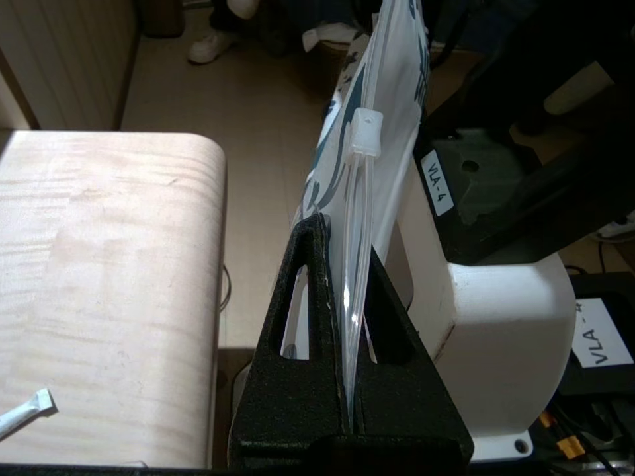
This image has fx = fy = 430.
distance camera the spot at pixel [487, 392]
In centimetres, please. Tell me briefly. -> Along the camera's viewing axis, the spot at pixel [487, 392] is 24.8 centimetres out.
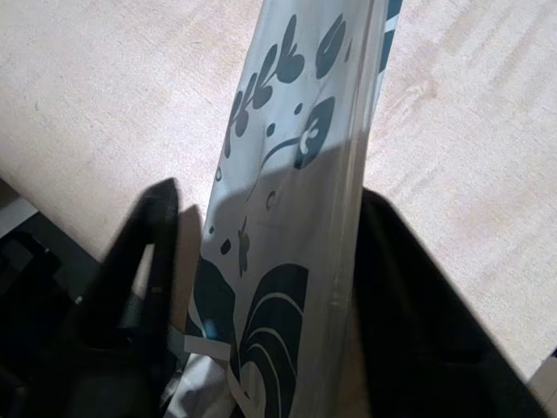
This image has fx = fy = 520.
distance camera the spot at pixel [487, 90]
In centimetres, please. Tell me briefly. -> Along the camera's viewing axis, the spot at pixel [487, 90] is 17.7 centimetres out.
